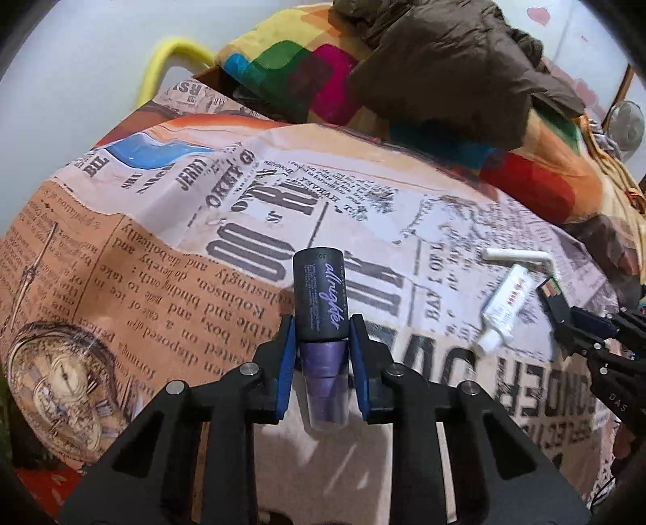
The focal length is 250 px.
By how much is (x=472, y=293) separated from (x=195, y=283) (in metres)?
0.185

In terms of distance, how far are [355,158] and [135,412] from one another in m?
0.261

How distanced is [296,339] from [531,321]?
18.2 cm

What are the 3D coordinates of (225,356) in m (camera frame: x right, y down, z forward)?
(-0.054, 0.053, 0.121)

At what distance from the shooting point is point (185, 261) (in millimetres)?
147

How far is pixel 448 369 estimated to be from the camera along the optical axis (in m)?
0.124

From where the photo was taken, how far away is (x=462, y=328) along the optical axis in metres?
0.137

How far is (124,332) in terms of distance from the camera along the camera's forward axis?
0.117 meters

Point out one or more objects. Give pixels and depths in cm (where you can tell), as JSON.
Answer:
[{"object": "black cap", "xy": [321, 299], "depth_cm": 10.6}, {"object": "yellow bar", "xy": [162, 61]}, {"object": "fan", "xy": [626, 125]}, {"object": "newspaper-print sheet", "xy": [162, 242], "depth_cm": 15.0}, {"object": "brown jacket", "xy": [444, 69], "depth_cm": 15.9}]

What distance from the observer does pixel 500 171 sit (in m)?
0.264

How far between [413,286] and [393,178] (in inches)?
4.06

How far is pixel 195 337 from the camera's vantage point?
12.4 centimetres

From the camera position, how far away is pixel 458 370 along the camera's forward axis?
0.124 meters

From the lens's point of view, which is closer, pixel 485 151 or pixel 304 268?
pixel 304 268

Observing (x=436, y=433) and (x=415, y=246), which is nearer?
(x=436, y=433)

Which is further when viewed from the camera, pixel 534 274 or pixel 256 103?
pixel 256 103

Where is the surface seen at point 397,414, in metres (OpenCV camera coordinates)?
(0.022, 0.047, 0.062)

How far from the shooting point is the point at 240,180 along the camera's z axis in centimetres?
19.0
